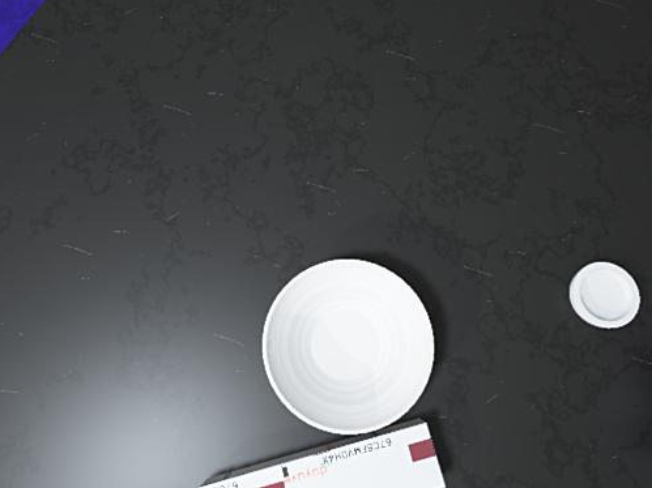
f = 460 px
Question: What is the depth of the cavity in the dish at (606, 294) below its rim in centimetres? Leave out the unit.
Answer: 0.7

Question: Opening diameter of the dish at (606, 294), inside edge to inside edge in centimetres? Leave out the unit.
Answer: 4.3

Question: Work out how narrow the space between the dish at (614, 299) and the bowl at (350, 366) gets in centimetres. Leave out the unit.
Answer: 12.7

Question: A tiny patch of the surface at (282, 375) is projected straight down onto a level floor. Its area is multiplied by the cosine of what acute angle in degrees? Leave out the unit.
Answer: 48

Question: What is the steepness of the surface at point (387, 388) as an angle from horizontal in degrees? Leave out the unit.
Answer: 44

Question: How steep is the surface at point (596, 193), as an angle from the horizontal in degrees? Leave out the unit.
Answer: 0

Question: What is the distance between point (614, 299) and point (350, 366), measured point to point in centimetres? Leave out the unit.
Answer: 22.3

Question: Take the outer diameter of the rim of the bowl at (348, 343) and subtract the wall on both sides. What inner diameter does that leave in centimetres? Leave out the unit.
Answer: 12.0

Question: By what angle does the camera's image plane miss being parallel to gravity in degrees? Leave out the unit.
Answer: 76

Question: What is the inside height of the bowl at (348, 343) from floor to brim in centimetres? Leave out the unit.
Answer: 3.3

